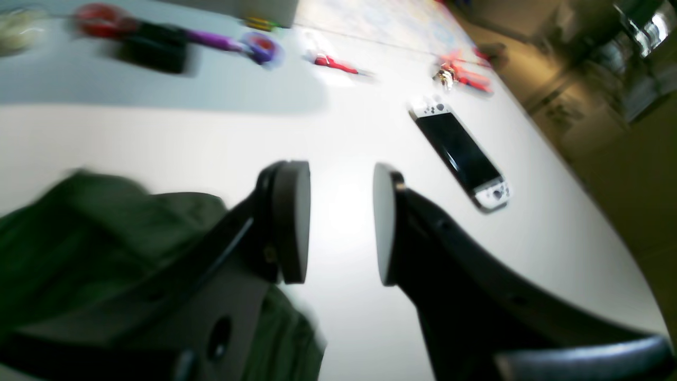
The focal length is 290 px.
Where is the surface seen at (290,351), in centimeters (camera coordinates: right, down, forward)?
(-4.2, 13.8, 24.9)

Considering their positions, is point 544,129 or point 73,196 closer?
point 73,196

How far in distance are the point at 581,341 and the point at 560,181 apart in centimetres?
76.3

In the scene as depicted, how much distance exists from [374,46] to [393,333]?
20.40 inches

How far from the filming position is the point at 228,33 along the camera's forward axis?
1.360 ft

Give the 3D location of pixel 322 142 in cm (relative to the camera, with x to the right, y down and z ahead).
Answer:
(-2.2, -6.5, 39.3)

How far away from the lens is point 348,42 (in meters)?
0.546

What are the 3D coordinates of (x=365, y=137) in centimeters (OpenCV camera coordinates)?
(3.9, -7.9, 43.4)

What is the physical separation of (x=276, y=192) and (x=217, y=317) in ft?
0.121

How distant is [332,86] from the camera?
0.459 m

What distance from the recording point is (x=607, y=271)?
55.6 centimetres

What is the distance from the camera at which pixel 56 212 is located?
21.3 cm

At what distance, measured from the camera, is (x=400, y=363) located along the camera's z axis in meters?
0.293

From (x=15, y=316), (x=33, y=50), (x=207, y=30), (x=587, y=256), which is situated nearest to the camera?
(x=15, y=316)

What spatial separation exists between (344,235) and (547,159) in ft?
1.969

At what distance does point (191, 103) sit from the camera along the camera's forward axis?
332 mm

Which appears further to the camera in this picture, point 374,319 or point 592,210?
point 592,210

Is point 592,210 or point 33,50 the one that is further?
point 592,210

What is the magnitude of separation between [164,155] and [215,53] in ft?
0.579

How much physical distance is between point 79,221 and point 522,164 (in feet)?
2.315

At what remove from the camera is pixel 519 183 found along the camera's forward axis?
563mm

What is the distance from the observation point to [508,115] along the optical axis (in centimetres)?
69.6

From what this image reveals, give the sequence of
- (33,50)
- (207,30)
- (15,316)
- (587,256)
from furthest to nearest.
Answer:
(587,256) → (207,30) → (33,50) → (15,316)
